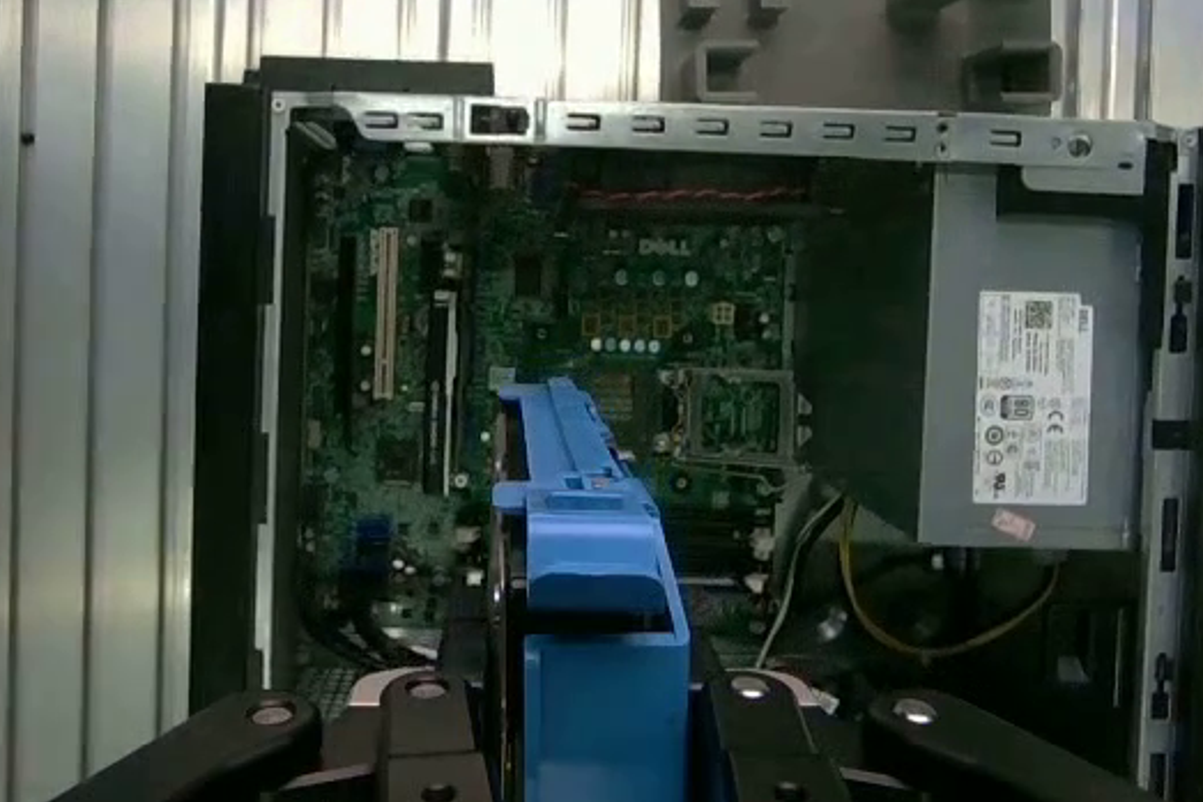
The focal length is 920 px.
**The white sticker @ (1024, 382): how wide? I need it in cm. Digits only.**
4.2

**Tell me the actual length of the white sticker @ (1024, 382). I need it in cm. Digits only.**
7.7

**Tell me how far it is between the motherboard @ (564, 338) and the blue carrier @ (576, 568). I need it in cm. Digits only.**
35.1

